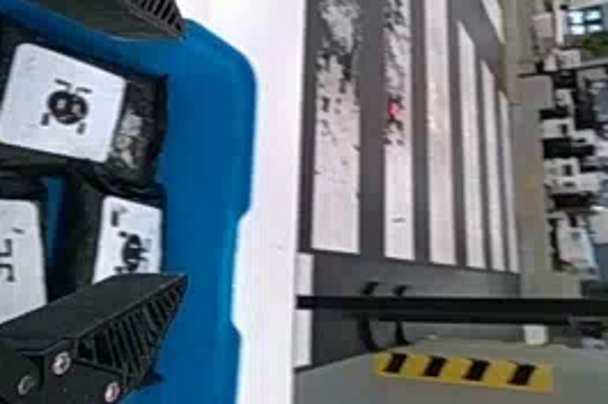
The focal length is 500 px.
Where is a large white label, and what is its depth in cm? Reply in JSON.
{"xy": [63, 95], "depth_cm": 29.0}
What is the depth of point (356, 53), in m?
2.535
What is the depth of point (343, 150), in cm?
229.9
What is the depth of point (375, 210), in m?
2.549
